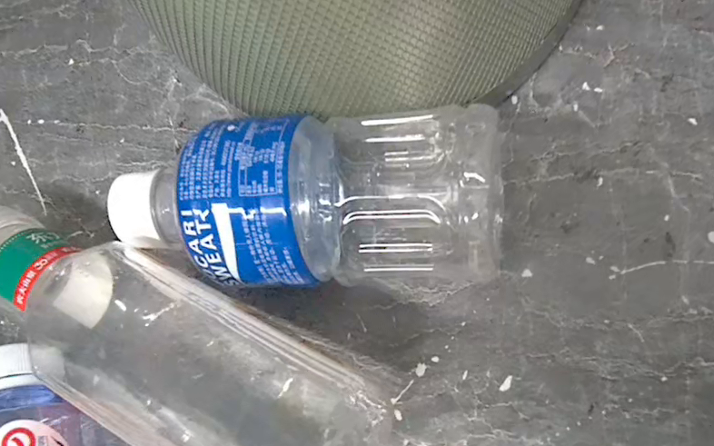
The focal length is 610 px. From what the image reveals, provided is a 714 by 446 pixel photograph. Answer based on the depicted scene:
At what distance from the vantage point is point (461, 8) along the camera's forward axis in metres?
0.23

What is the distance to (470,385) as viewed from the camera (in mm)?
246

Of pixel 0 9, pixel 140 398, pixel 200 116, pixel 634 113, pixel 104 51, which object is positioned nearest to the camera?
pixel 140 398

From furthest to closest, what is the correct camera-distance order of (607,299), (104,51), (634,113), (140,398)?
(104,51)
(634,113)
(607,299)
(140,398)

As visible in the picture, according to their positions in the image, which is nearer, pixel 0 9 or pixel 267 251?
pixel 267 251

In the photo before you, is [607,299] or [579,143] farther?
[579,143]

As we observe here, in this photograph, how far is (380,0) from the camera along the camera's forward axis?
212mm

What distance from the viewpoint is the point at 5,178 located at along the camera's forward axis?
351mm

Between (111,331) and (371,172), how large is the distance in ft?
0.36

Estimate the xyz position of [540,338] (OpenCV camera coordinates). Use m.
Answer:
(0.076, 0.046, 0.244)

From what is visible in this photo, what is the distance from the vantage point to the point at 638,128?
0.26 metres

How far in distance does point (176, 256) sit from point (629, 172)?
0.645ft

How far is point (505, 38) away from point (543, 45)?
34mm

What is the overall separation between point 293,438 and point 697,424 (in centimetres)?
15.4

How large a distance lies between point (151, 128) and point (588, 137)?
21.5 cm

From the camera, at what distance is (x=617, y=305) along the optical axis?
24.0 cm

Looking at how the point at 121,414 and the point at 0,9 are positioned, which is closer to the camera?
the point at 121,414

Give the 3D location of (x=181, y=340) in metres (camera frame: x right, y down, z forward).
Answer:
(-0.063, 0.041, 0.224)

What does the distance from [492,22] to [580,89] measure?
0.195ft

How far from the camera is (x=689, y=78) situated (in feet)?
0.87

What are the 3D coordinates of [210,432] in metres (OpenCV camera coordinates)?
(-0.049, 0.067, 0.203)

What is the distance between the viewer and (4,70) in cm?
37.6

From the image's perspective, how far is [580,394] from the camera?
23.2 cm
